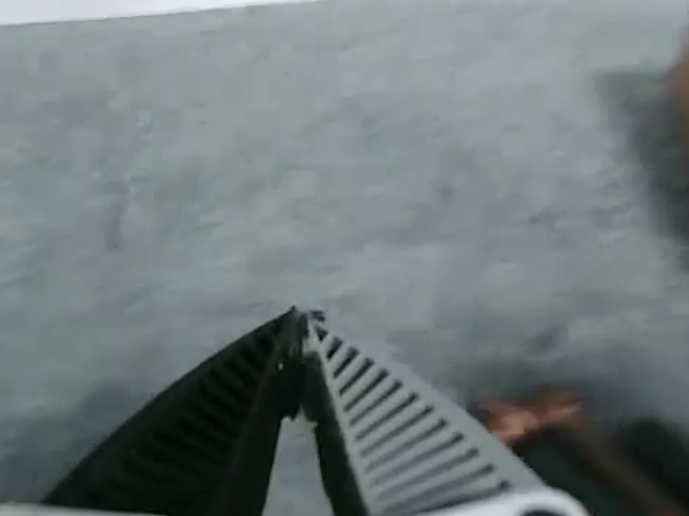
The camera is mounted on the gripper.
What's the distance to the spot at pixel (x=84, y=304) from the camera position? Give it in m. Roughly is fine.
0.26 metres
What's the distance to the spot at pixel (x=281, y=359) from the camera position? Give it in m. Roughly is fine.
0.11 metres
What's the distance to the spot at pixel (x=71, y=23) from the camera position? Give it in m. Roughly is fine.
0.43 metres
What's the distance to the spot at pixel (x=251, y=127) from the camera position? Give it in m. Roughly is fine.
0.34 metres
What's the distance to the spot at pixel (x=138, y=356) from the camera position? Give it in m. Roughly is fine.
0.24 metres
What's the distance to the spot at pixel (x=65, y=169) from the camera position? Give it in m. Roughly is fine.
0.32 metres
